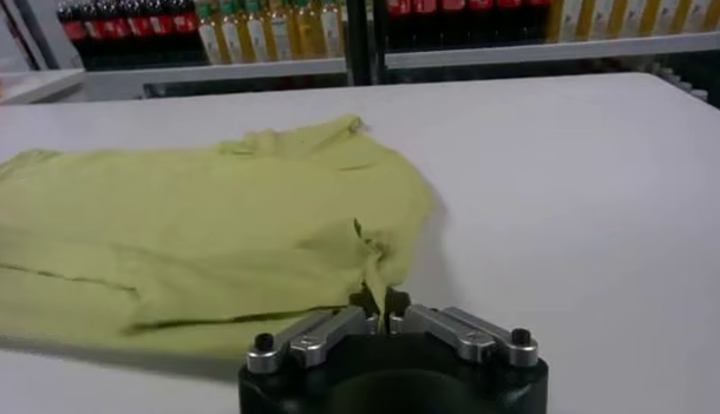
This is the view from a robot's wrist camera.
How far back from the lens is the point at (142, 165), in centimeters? The camera's distance to the point at (142, 165) comes out to 47.1 cm.
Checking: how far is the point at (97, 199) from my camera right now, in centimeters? Relative to the camera, the point at (97, 199) sits at a depth of 41.9 cm.
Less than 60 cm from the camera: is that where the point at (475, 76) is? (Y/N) N
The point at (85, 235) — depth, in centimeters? The camera sees the point at (85, 235) at a depth of 36.5 cm.
